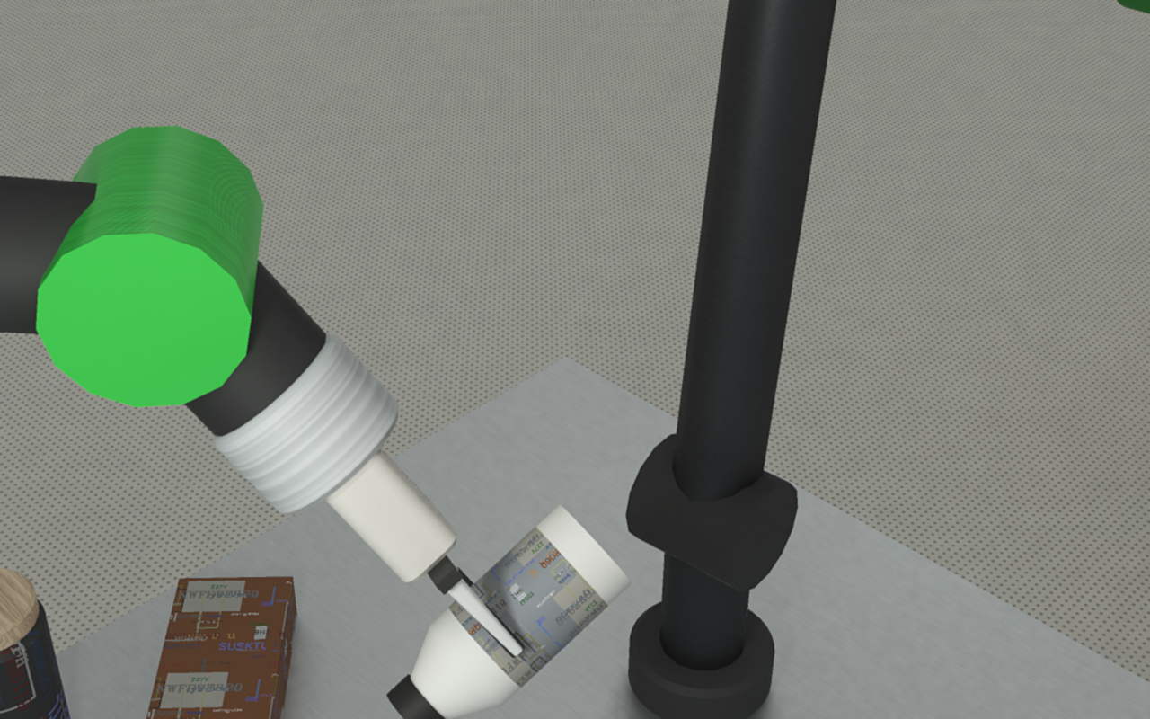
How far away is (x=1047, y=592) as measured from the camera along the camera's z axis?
2.45 m

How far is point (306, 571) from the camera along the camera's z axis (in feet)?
3.84

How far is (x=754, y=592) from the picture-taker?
1.16 metres

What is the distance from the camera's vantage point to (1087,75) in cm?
392.2

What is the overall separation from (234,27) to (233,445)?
359.1cm

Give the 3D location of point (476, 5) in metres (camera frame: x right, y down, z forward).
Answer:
(-0.253, -0.908, 4.226)

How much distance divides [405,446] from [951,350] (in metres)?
1.00

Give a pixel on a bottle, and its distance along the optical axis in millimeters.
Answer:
(530,604), 732 millimeters

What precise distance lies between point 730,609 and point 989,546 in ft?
5.29

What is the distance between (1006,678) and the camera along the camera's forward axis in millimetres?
1091

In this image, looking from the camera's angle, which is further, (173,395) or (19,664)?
(19,664)

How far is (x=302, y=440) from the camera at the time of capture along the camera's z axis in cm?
67.9

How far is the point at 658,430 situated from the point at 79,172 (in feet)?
2.23

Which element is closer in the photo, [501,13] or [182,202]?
[182,202]

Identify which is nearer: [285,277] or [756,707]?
[756,707]

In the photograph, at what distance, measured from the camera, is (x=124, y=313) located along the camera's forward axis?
646 millimetres

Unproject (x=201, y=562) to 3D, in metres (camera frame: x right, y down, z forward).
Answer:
(-0.564, 0.306, 2.486)

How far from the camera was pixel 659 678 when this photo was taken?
1041 millimetres
